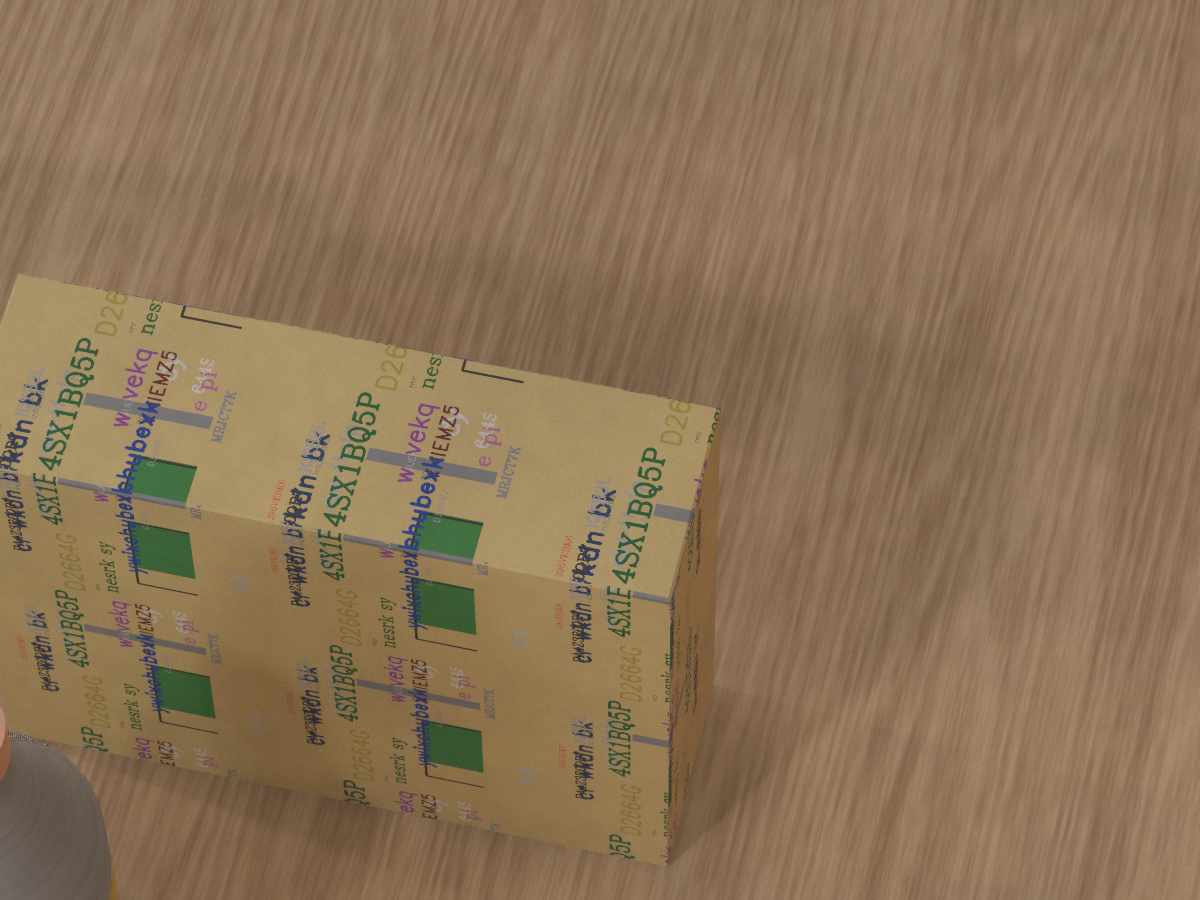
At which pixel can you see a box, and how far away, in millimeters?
(355, 567), 1403 millimeters

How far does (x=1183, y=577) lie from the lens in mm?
1563

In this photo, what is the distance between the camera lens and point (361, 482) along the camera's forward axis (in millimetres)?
1399

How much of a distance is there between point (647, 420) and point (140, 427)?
5.47 inches

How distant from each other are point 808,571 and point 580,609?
7.25 inches

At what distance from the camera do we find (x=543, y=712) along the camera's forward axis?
144.9 centimetres

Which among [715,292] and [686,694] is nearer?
[686,694]

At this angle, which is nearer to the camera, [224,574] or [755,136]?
[224,574]

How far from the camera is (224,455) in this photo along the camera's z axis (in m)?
1.404

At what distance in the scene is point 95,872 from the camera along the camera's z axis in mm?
1350

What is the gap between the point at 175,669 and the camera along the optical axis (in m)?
1.478

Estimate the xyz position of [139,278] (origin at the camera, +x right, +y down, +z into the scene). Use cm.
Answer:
(-14.5, -5.4, 162.3)

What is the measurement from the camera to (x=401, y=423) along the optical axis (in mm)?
1409

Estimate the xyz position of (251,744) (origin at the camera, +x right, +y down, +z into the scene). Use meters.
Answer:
(-0.102, 0.086, 1.506)

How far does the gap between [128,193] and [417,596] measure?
11.02 inches

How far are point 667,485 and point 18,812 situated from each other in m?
0.202

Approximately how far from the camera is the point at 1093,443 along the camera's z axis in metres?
1.589

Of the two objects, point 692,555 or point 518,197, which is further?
point 518,197
